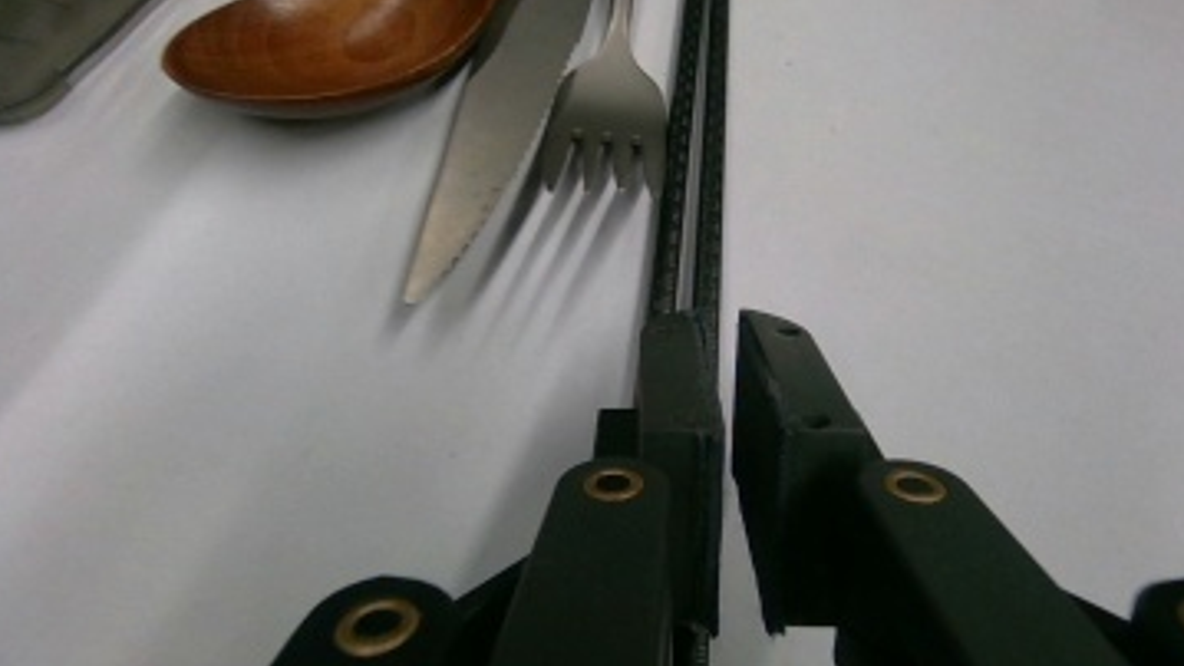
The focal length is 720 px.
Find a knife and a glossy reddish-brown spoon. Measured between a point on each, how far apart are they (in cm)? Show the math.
Knife: at (522, 54), depth ~ 15.0 cm
Glossy reddish-brown spoon: at (318, 47), depth ~ 13.6 cm
Difference across the image ~ 3.7 cm
Depth difference = 15.0 - 13.6 = 1.4 cm
Straight-line distance = sqrt(difference across the image**2 + depth difference**2) = sqrt(3.7**2 + 1.4**2) = 4.0 cm
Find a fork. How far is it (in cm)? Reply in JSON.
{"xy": [611, 103], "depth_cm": 15.0}
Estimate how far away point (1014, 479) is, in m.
0.125
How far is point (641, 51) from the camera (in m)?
0.164
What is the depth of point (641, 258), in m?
0.135
